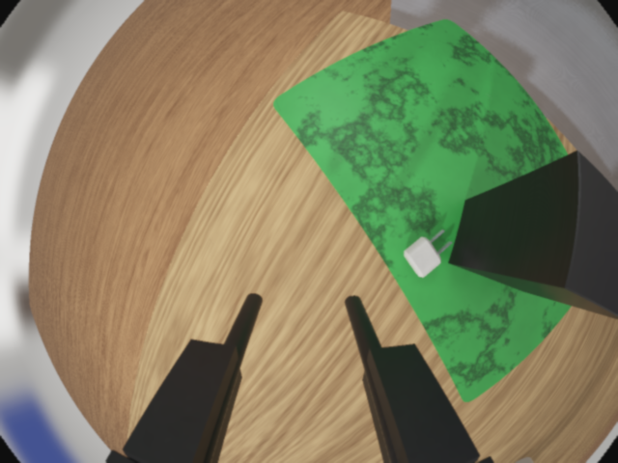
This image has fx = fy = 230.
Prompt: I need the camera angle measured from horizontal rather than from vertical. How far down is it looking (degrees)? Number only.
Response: 78

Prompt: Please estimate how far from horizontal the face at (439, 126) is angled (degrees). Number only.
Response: 0

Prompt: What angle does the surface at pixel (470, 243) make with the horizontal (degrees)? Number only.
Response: 90

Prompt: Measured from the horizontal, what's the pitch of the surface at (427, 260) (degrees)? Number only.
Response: 2

